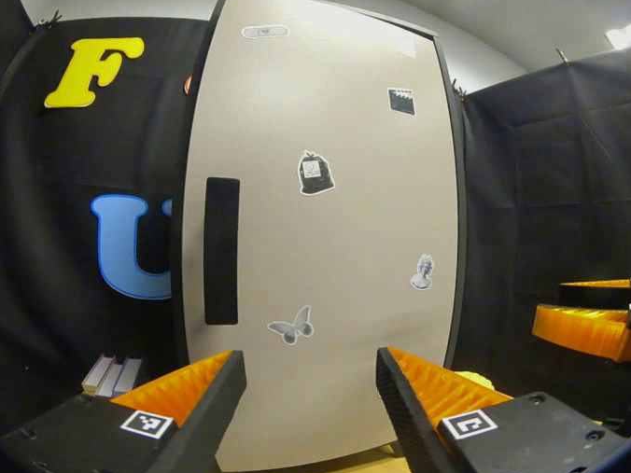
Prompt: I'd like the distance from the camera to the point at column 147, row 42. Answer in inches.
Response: That's 25.4 inches.

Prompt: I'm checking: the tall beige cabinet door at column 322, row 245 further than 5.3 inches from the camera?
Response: yes

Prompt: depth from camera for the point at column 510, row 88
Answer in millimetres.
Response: 971 millimetres.

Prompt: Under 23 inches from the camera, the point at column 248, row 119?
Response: yes

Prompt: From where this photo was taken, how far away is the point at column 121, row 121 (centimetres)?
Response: Somewhere near 63.7 centimetres.

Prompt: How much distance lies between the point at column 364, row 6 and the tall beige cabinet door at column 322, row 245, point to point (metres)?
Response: ~1.632 metres

